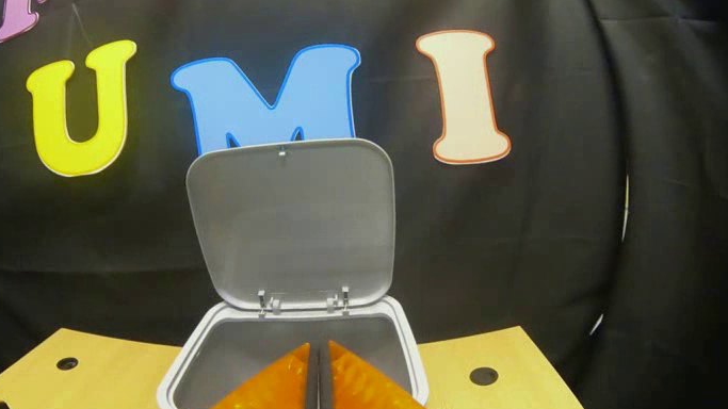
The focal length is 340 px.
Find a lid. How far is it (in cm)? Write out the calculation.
Position in the image: (291, 201)
Edges: (197, 231), (393, 220)
Size in pixels = √((393 - 197)² + (231 - 220)²) = 196 px
True size ≈ 19.8 cm
Distance = focal length × true size / size in pixels = 340 × 19.8 / 196 = 34.3 cm
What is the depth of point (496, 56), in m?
0.56
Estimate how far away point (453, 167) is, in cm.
61.4
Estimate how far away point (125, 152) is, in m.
0.57
